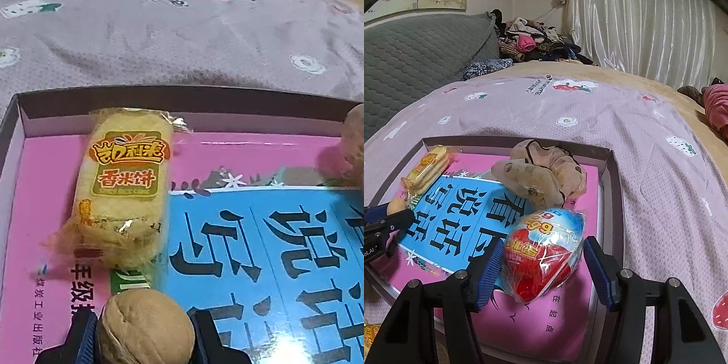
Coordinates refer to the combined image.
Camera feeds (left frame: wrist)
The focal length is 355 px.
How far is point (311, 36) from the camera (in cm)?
33.4
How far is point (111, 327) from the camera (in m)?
0.105
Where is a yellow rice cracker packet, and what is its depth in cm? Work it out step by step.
Pixel: (124, 192)
Opposite edges: (75, 185), (168, 193)
Size in pixels = sqrt((168 - 75)^2 + (193 - 185)^2) = 93 px
True size: about 3.9 cm
Depth = focal length * true size / size in pixels = 355 * 3.9 / 93 = 14.9 cm
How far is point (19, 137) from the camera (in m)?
0.179
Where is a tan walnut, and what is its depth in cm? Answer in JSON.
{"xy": [144, 343], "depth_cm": 10.0}
